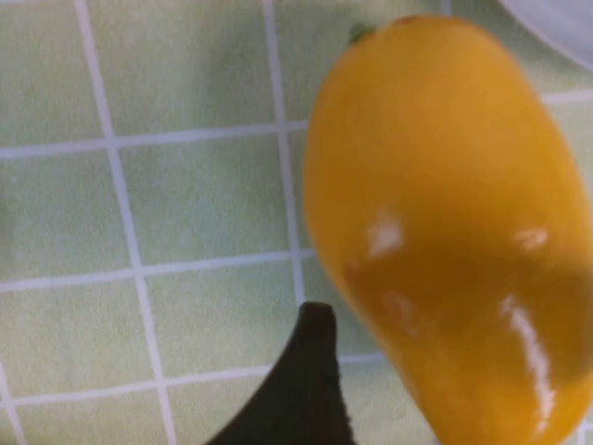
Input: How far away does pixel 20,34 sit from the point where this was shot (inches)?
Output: 5.8 in
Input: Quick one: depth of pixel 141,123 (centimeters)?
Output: 15.7 cm
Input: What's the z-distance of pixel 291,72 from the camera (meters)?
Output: 0.156 m
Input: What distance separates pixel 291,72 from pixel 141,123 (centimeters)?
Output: 4.4 cm
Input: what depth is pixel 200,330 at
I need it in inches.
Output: 7.0 in
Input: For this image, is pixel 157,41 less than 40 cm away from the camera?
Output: Yes
